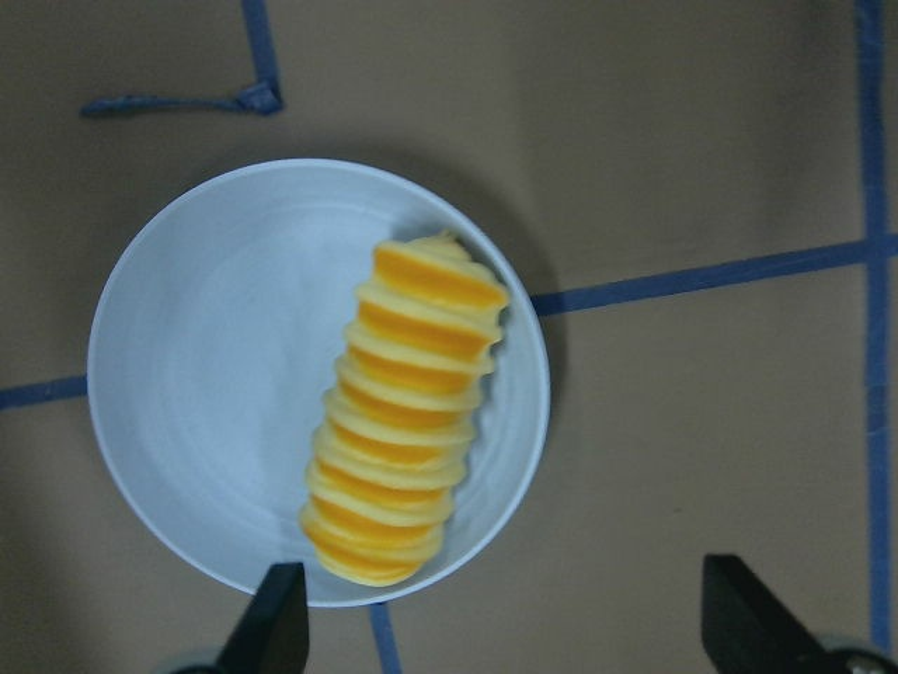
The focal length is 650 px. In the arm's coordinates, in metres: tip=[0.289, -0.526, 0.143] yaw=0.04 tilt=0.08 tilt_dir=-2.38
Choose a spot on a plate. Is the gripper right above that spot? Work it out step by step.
Plate: pixel (226, 308)
Spot straight below the gripper: (496, 414)
Error right in the image ≈ -0.122 m
Error up in the image ≈ 0.051 m
Image right, in the arm's axes = (cos(yaw), sin(yaw)) = (cos(0.04), sin(0.04)) = (0.999, 0.040)
Image up, in the arm's axes = (-sin(yaw), cos(yaw)) = (-0.040, 0.999)
Move = error right · image right + error up · image up = -0.122 · (0.999, 0.040) + 0.051 · (-0.040, 0.999) = (-0.124, 0.046) m
Goal = tip + move = (0.289, -0.526) + (-0.124, 0.046) = (0.165, -0.480) m
Length of the move = √((-0.124)² + 0.046²) = 0.132 m
Lined up (within 0.02 m)? 0.132 ≥ 0.02, so no
